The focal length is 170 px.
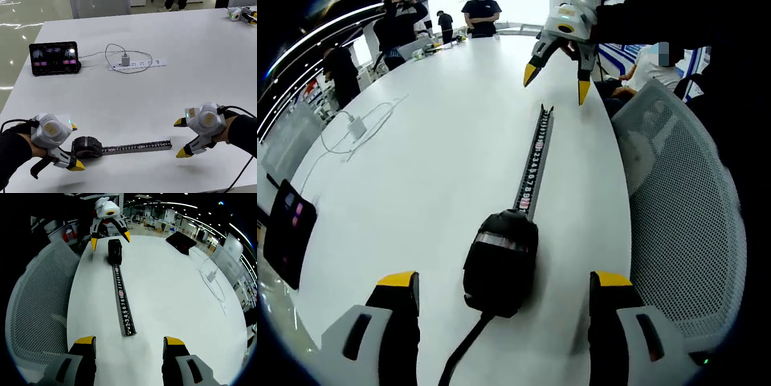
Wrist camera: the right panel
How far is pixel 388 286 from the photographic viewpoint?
0.07 meters

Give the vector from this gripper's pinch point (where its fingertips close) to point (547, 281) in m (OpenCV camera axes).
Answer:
(0.037, 0.036, 0.053)

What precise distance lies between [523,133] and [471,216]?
0.17 m

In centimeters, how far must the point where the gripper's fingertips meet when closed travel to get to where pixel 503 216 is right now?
4.5

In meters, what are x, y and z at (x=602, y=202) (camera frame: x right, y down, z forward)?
(0.131, 0.010, 0.217)

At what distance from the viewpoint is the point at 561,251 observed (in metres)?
0.19

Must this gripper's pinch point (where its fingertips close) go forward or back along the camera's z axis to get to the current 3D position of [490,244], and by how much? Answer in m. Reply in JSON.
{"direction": "back", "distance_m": 0.019}

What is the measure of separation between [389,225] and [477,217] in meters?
0.13

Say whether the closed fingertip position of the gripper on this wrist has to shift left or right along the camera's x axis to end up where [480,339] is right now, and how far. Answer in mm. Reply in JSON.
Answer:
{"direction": "left", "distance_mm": 36}

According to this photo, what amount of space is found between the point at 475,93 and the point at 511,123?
0.17m

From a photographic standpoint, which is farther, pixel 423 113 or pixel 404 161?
pixel 423 113

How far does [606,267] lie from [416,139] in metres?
0.38

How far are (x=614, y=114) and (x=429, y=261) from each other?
46.5cm

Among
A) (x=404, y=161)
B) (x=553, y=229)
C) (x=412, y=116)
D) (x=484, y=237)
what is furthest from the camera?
(x=412, y=116)

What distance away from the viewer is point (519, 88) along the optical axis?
0.38m

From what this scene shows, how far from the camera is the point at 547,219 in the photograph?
8.08 inches

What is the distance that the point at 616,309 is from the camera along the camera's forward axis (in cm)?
5.6

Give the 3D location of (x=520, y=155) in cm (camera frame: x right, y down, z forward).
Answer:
(1.6, -6.2, 25.7)

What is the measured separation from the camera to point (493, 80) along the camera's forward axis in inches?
16.22

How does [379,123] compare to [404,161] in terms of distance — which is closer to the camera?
[404,161]

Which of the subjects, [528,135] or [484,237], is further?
[528,135]

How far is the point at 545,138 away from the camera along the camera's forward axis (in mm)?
265

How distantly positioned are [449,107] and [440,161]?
0.17 m

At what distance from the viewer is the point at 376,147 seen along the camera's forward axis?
28.2cm

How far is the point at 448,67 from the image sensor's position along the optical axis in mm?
529

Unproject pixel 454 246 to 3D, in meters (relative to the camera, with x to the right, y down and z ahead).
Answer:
(-0.066, 0.060, 0.187)

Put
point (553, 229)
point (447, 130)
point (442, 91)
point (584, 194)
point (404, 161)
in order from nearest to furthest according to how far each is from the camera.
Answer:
point (553, 229) → point (584, 194) → point (404, 161) → point (447, 130) → point (442, 91)
